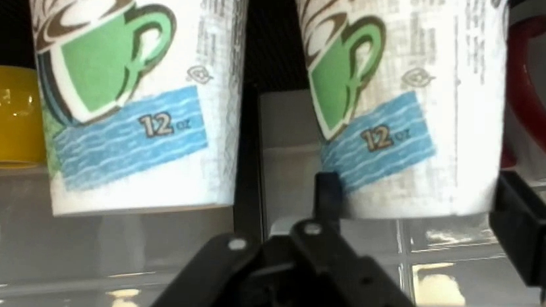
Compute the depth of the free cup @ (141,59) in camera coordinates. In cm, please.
14.9 cm
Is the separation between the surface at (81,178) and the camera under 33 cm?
yes
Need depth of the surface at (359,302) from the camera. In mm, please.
88 mm
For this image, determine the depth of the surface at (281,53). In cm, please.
33.9 cm
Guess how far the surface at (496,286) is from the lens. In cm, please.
40.5 cm
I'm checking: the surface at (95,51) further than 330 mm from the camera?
no
